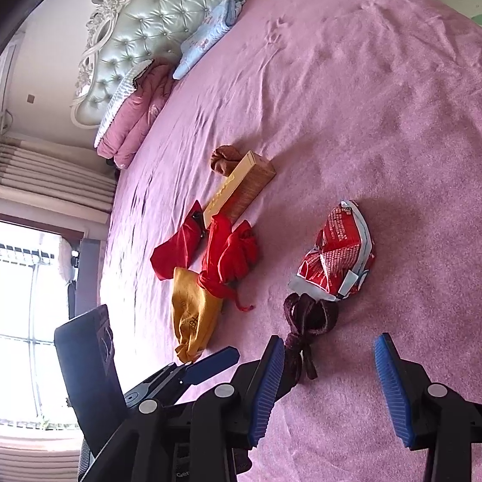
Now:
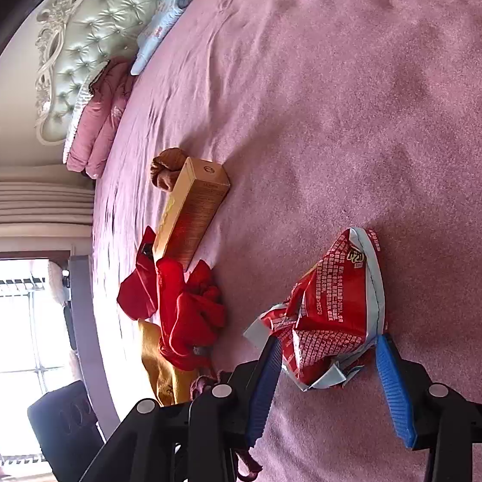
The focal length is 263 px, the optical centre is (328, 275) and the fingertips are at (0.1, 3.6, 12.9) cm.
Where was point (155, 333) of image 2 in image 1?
[191, 275]
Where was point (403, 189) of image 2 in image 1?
[378, 176]
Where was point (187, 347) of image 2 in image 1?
[225, 275]
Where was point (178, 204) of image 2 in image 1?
[237, 179]
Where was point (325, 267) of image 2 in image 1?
[332, 215]
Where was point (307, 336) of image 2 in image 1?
[329, 254]
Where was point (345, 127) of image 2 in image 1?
[352, 144]
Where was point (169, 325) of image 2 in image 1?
[216, 257]
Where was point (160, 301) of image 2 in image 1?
[211, 241]
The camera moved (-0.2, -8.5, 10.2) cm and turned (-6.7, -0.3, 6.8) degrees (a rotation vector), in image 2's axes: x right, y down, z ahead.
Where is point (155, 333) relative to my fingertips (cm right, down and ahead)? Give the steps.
In image 1: (191, 275)
Lens distortion: too large to triangulate
Estimated depth ≈ 24.4 cm
Right of the camera ≈ -19.4 cm
Down from the camera ≈ 6.5 cm
From the fingertips = (right, down, depth) - fingertips = (-19.4, 6.5, 24.4) - (0.1, 3.6, 12.9) = (-19.5, 2.9, 11.5) cm
Would closing now pinch that exact spot? no
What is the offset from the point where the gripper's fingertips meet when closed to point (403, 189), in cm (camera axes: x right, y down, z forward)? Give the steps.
In image 1: (378, 176)
Lens distortion: too large to triangulate
Estimated depth ≈ 12.6 cm
Right of the camera ≈ 3.9 cm
Down from the camera ≈ -4.4 cm
From the fingertips = (right, down, depth) - fingertips = (3.9, -4.4, 12.6) - (0.1, 3.6, 12.9) = (3.8, -8.0, -0.3) cm
Would closing now pinch that exact spot? no
